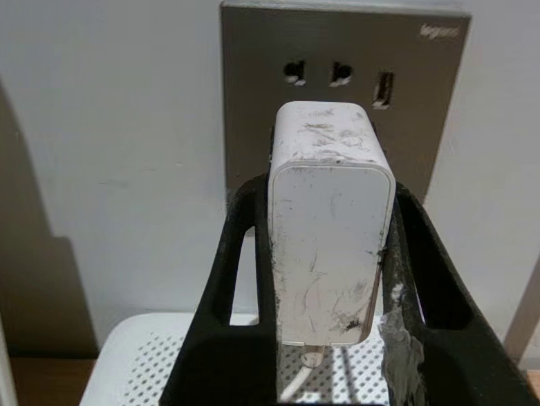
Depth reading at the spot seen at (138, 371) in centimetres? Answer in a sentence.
The camera is 21.3 centimetres from the spot seen at (138, 371).
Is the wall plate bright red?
No, it's grey-brown.
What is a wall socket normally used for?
It supplies electrical power to devices that are plugged in.
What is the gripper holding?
A white plug adapter.
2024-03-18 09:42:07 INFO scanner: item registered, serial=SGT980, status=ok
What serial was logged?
SGT980
